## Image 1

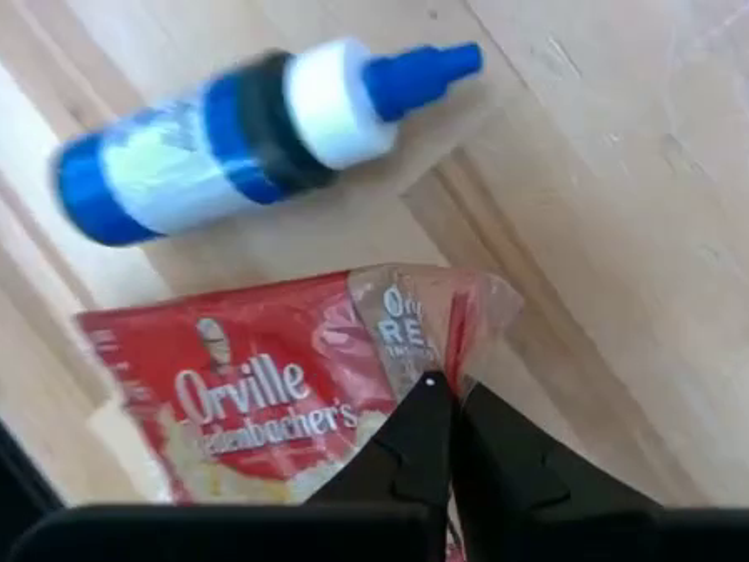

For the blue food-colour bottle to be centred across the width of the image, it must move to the right.
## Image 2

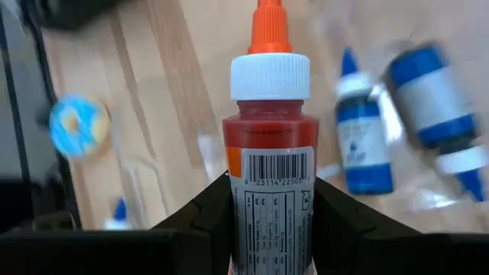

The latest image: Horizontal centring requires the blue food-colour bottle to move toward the left.
